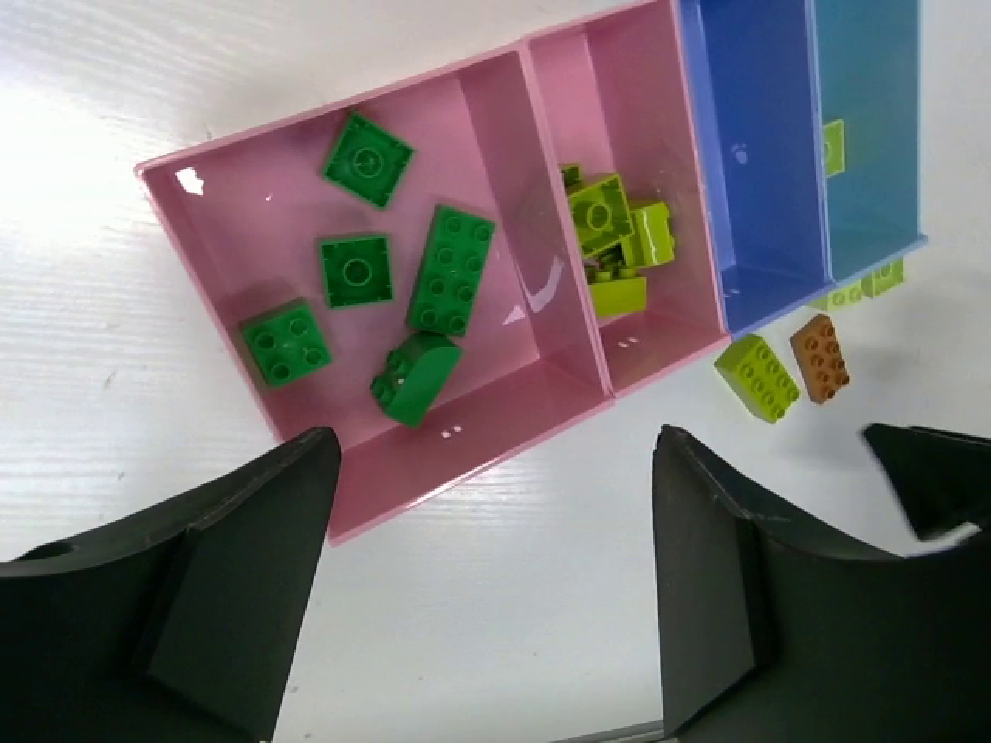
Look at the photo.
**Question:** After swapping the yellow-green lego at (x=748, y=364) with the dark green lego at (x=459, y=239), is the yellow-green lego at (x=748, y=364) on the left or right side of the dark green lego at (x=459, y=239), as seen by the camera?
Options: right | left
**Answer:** left

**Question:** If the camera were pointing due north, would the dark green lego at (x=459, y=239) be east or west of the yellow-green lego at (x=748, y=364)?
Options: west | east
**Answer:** west

